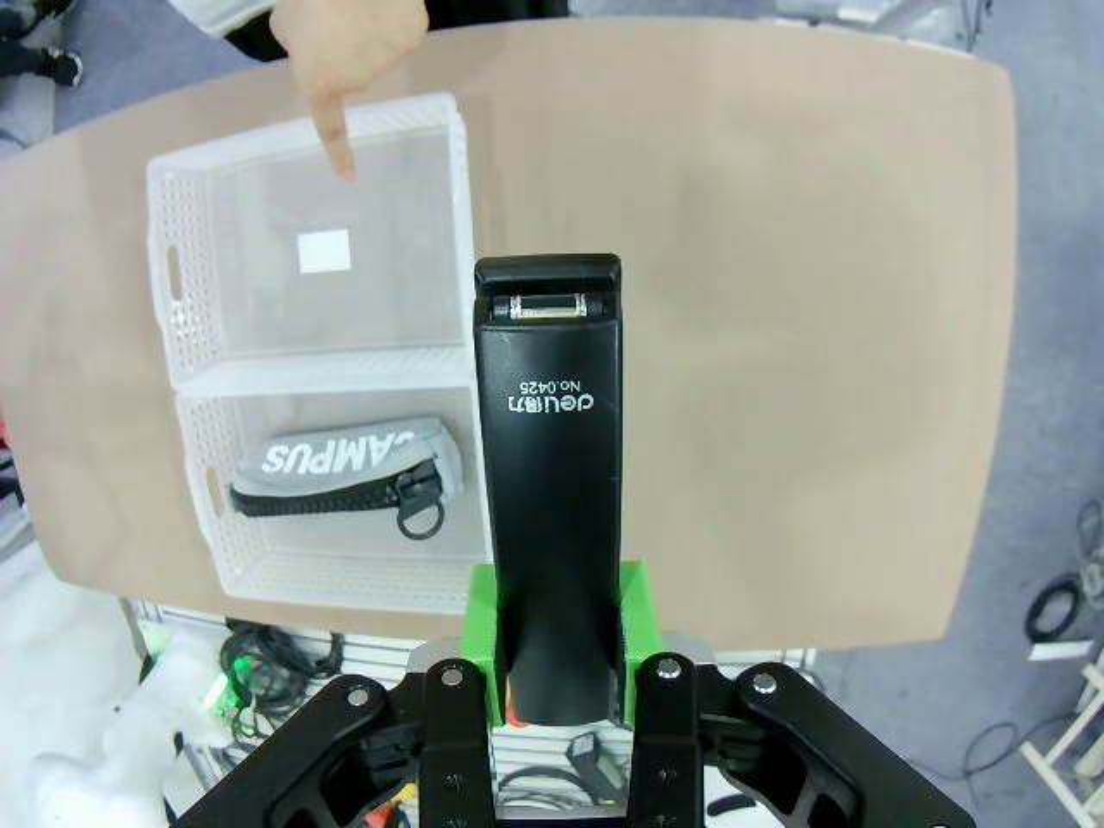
the black stapler depth - 0.111 meters
the black stapler span across - 0.024 meters
